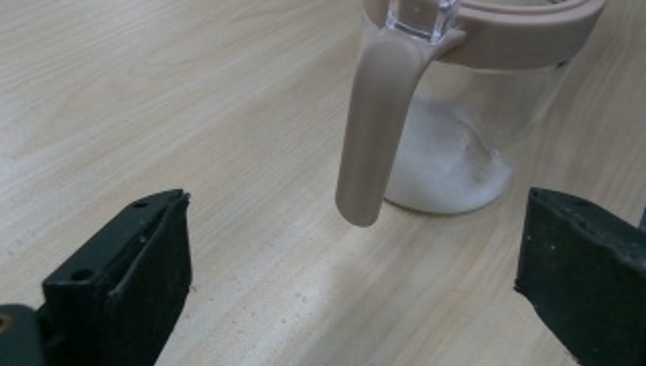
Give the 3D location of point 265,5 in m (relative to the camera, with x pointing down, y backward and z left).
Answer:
(-0.128, -0.317, 0.042)

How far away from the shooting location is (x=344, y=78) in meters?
0.261

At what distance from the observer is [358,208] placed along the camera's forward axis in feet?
0.507

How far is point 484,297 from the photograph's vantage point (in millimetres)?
170

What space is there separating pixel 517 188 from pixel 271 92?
13.8 cm

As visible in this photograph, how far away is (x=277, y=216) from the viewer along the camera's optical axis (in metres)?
0.191

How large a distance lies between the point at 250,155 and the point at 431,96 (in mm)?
95

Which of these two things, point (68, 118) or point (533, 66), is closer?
point (533, 66)

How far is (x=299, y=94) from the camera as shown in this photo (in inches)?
9.80

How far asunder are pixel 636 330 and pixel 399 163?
0.121 metres

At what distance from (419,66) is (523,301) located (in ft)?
0.342

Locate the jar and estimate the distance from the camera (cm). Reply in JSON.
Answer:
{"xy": [468, 108], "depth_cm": 15.6}

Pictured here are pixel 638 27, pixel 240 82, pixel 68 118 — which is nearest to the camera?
pixel 68 118

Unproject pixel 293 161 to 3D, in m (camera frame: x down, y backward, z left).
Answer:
(-0.010, -0.213, 0.014)

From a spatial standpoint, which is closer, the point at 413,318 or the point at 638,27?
the point at 413,318

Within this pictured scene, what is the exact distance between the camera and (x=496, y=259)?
0.598 ft

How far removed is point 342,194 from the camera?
0.509 ft

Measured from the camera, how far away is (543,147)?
0.230 meters
